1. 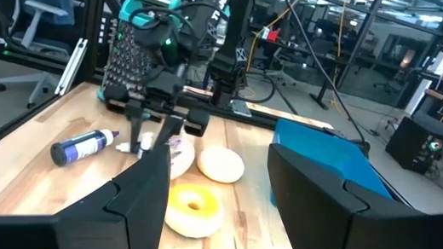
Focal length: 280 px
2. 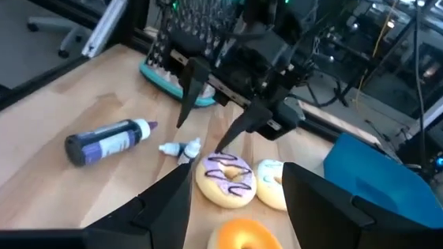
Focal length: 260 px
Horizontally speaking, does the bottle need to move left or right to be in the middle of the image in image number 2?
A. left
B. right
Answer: B
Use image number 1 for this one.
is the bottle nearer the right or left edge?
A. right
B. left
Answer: B
